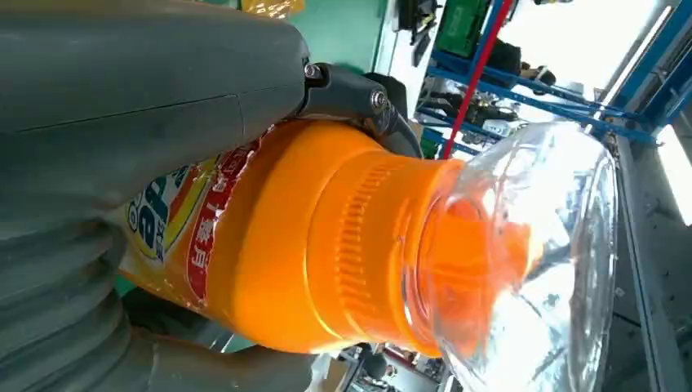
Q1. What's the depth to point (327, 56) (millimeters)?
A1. 623 millimeters

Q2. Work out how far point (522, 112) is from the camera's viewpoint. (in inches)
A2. 181.2 inches

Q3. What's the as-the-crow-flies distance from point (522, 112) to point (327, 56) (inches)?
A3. 184.4 inches

